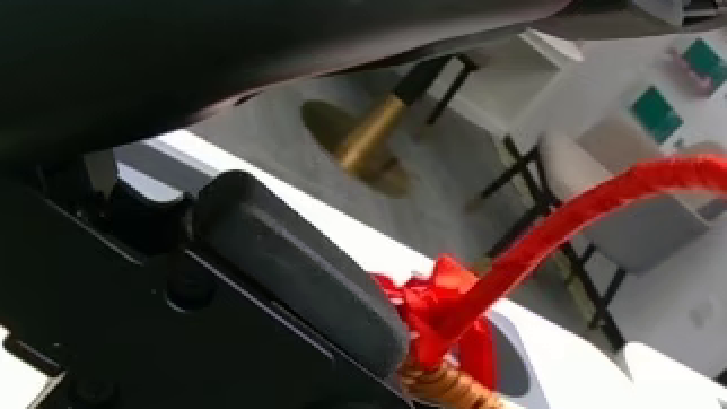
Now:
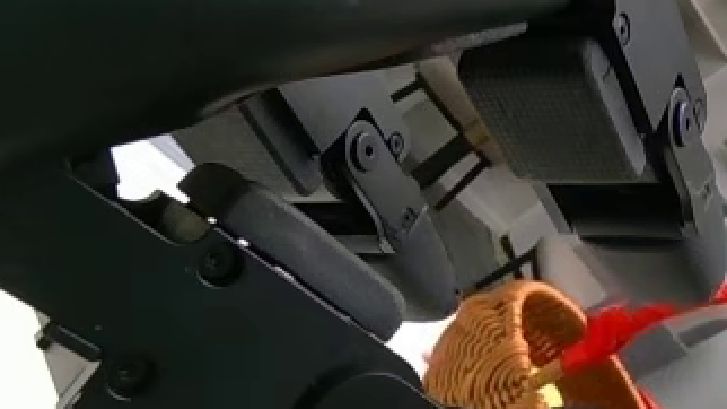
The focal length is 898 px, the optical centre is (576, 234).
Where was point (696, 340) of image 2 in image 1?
[712, 214]
